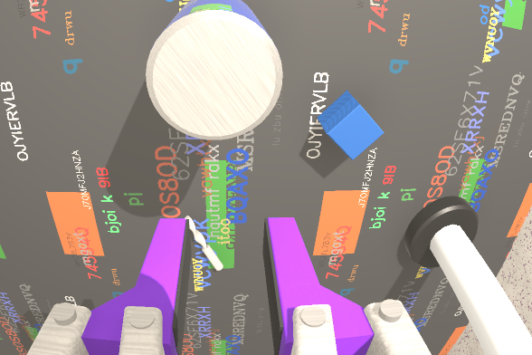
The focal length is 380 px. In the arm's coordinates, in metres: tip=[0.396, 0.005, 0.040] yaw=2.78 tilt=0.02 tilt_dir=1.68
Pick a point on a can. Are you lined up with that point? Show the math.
Can: at (214, 69)
Where the gripper would land: (223, 101)
Gap right in the image ≈ -0.003 m
Gap up in the image ≈ 0.017 m
Image right, in the arm's axes = (cos(yaw), sin(yaw)) = (cos(2.78), sin(2.78)) = (-0.935, 0.354)
Image up, in the arm's axes = (-sin(yaw), cos(yaw)) = (-0.354, -0.935)
Move = gap right × image right + gap up × image up = -0.003 × (-0.935, 0.354) + 0.017 × (-0.354, -0.935) = (-0.003, -0.017) m
New position = tip + move = (0.396, 0.005) + (-0.003, -0.017) = (0.393, -0.012) m
Length of the move = √((-0.003)² + (-0.017)²) = 0.017 m
Lined up (within 0.02 m)? 0.017 < 0.02, so yes
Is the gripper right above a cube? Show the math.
Cube: at (349, 125)
Where the gripper would land: (223, 101)
Gap right in the image ≈ 0.098 m
Gap up in the image ≈ -0.052 m
Image right, in the arm's axes = (cos(yaw), sin(yaw)) = (cos(2.78), sin(2.78)) = (-0.935, 0.354)
Image up, in the arm's axes = (-sin(yaw), cos(yaw)) = (-0.354, -0.935)
Move = gap right × image right + gap up × image up = 0.098 × (-0.935, 0.354) + (-0.052) × (-0.354, -0.935) = (-0.073, 0.083) m
New position = tip + move = (0.396, 0.005) + (-0.073, 0.083) = (0.323, 0.088) m
Length of the move = √((-0.073)² + 0.083²) = 0.111 m
Lined up (within 0.02 m)? 0.111 ≥ 0.02, so no
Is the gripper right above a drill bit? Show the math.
Drill bit: at (205, 246)
Where the gripper would land: (223, 101)
Gap right in the image ≈ -0.020 m
Gap up in the image ≈ -0.194 m
Image right, in the arm's axes = (cos(yaw), sin(yaw)) = (cos(2.78), sin(2.78)) = (-0.935, 0.354)
Image up, in the arm's axes = (-sin(yaw), cos(yaw)) = (-0.354, -0.935)
Move = gap right × image right + gap up × image up = -0.020 × (-0.935, 0.354) + (-0.194) × (-0.354, -0.935) = (0.087, 0.174) m
New position = tip + move = (0.396, 0.005) + (0.087, 0.174) = (0.483, 0.179) m
Length of the move = √(0.087² + 0.174²) = 0.195 m
Lined up (within 0.02 m)? 0.195 ≥ 0.02, so no
